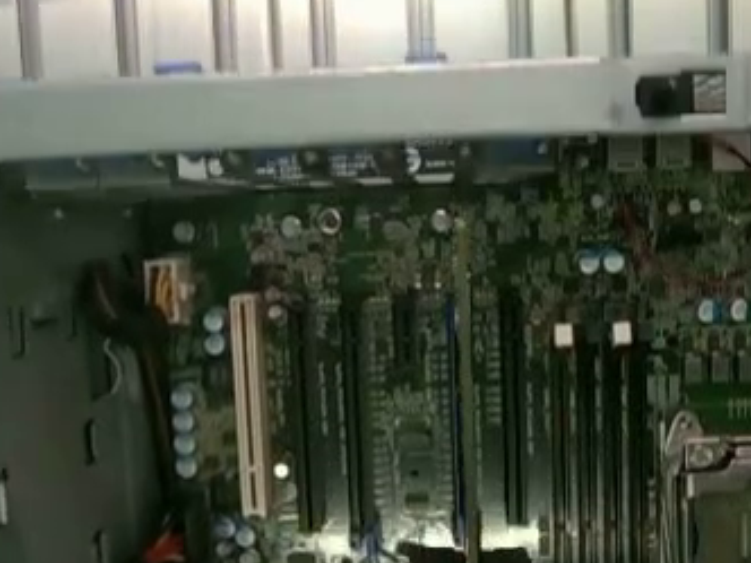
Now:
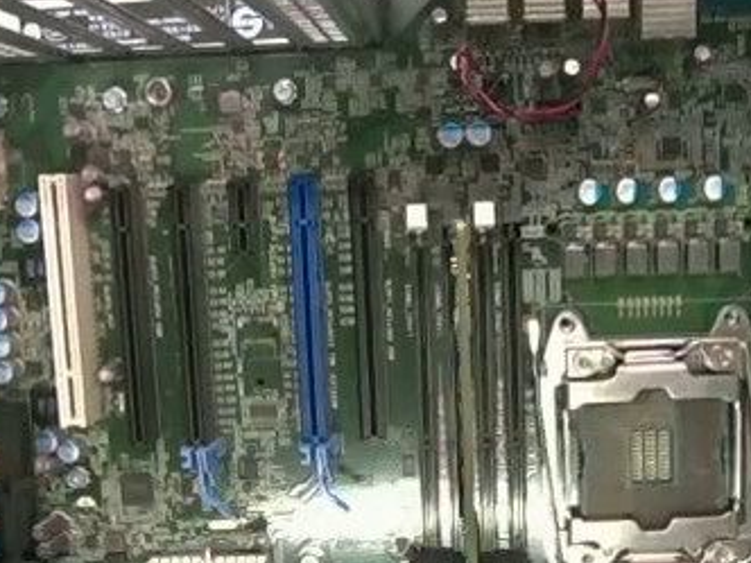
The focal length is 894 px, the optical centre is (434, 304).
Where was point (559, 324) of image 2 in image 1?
[678, 422]
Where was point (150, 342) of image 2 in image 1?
[318, 439]
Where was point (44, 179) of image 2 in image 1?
[234, 300]
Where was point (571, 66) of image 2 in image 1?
[694, 205]
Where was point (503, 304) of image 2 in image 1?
[629, 405]
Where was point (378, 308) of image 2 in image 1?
[522, 409]
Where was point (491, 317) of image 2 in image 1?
[619, 416]
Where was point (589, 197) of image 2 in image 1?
[707, 316]
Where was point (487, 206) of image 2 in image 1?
[624, 327]
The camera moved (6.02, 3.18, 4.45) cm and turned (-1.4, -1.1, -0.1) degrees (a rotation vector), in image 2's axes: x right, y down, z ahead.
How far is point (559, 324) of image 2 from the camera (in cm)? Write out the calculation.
In image 1: (678, 422)
Lens distortion: small
Without the rotation = (678, 422) rotated by (1.4, 1.1, 0.1) degrees = (696, 401)
Parallax in x = 696 − 559 = 137 px
Pixels from centre = 696 − 434 = 262 px
Depth = (focal length × move right − pixels from centre × move ahead) / parallax = (894 × 6.02 − 262 × 4.45) / 137 = (5381.88 − 1165.9) / 137 = 4215.98 / 137 = 30.8 cm
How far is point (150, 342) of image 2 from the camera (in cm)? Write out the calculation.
In image 1: (318, 439)
Lens distortion: small
Without the rotation = (318, 439) rotated by (1.4, 1.1, 0.1) degrees = (336, 416)
Parallax in x = 336 − 150 = 186 px
Pixels from centre = 336 − 434 = -98 px
Depth = (focal length × move right − pixels from centre × move ahead) / parallax = (894 × 6.02 − (-98) × 4.45) / 186 = (5381.88 − (-436.1)) / 186 = 5817.98 / 186 = 31.3 cm
